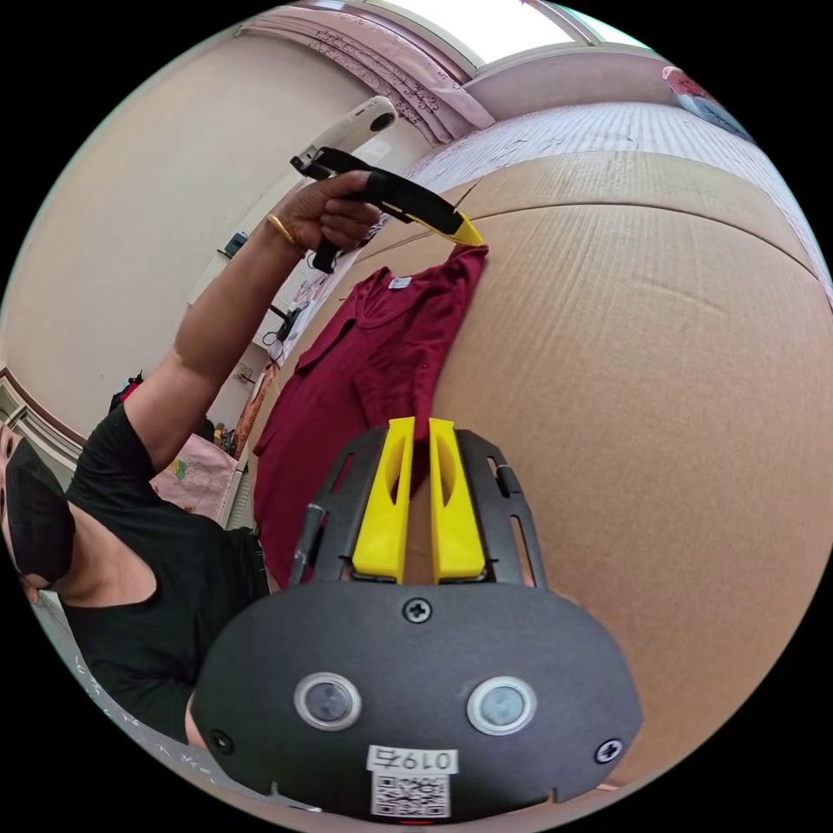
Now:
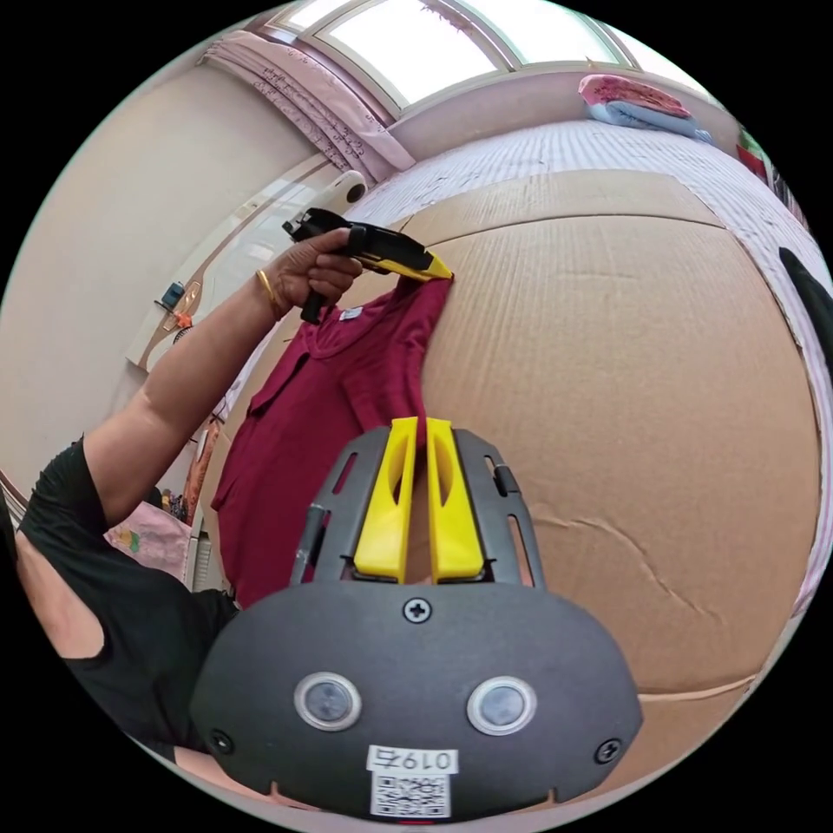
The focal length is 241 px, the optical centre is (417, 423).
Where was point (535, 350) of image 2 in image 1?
[581, 377]
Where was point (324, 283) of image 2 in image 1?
moved
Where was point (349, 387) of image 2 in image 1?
[382, 368]
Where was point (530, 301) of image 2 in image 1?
[592, 308]
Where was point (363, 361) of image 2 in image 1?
[400, 342]
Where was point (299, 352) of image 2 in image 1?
[347, 317]
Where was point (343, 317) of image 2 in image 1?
[391, 285]
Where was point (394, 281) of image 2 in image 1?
[446, 254]
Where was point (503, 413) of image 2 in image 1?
[522, 446]
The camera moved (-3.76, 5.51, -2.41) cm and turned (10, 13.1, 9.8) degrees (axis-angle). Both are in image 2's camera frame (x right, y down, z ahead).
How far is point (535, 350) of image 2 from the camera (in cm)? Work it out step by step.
Match in image 1: (581, 377)
Lens distortion: too large to triangulate
Depth ≈ 24.7 cm
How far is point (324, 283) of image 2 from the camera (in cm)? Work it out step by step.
Match in image 1: it moved, so can't triangulate
Depth ≈ 28.5 cm
